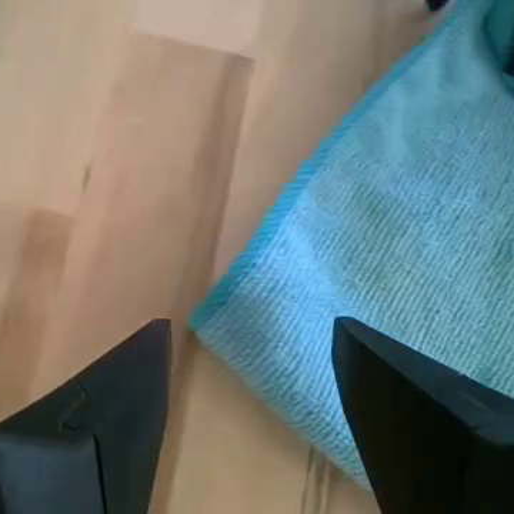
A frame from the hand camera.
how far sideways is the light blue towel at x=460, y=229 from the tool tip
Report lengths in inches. Probably 2.7 in right.
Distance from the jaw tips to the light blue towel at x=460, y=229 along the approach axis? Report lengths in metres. Approximately 0.048 m.
